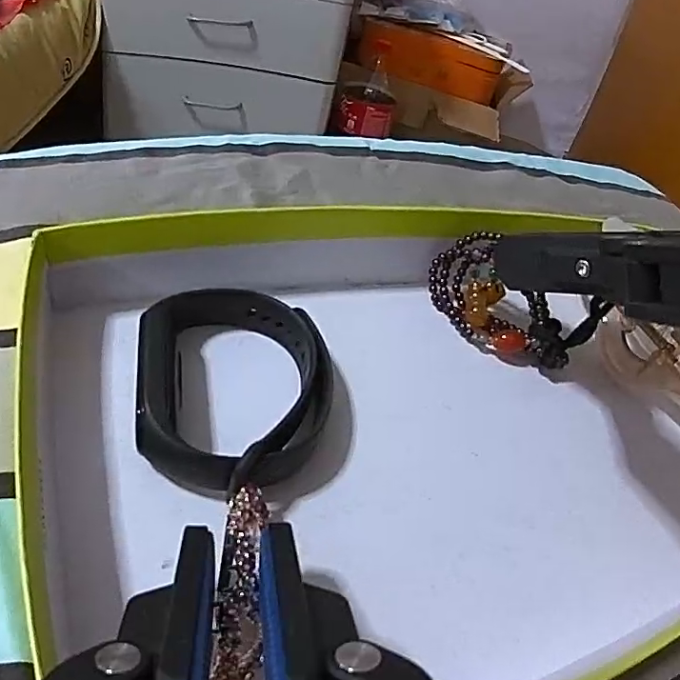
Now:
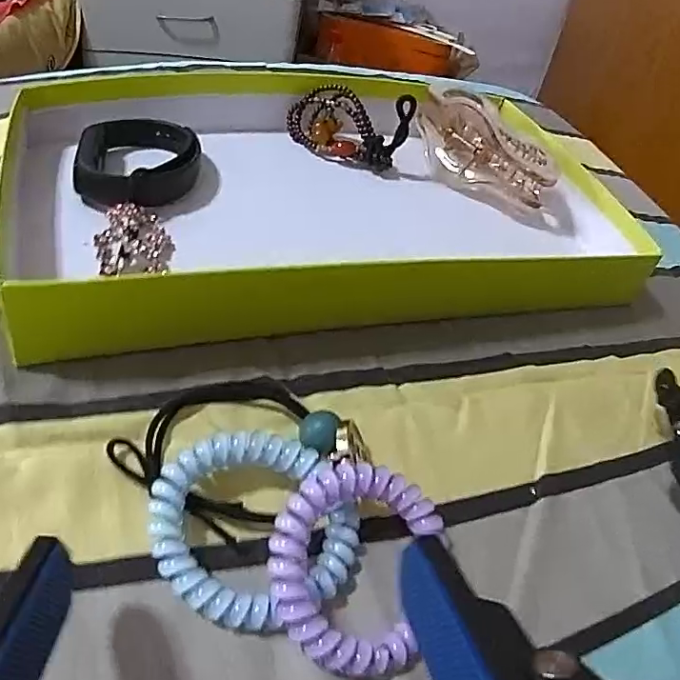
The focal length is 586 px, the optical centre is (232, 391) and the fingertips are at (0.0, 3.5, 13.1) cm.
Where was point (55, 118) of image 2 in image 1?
[97, 273]
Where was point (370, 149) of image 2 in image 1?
[543, 343]
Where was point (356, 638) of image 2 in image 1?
out of view
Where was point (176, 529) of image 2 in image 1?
out of view
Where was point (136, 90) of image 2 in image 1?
[217, 235]
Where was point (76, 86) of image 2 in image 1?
[128, 228]
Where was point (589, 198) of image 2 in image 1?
out of view
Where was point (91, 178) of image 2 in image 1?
[174, 451]
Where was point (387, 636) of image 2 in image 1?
out of view
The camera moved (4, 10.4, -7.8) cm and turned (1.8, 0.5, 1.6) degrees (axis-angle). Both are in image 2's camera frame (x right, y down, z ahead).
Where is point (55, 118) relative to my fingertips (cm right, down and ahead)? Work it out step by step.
Same point in image 1: (97, 273)
Lens distortion: too large to triangulate
Estimated depth: about 25.3 cm
Right of the camera: about -8.6 cm
Down from the camera: about -13.2 cm
From the fingertips = (right, down, depth) - fingertips = (-8.6, -13.2, 25.3) - (0.0, 3.5, 13.1) = (-8.6, -16.7, 12.2) cm
Between the fingers? no
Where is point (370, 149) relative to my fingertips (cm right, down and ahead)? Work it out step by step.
Same point in image 1: (543, 343)
Lens distortion: too large to triangulate
Estimated depth: about 26.2 cm
Right of the camera: about 6.7 cm
Down from the camera: about -11.8 cm
From the fingertips = (right, down, depth) - fingertips = (6.7, -11.8, 26.2) - (0.0, 3.5, 13.1) = (6.7, -15.3, 13.1) cm
Between the fingers? no
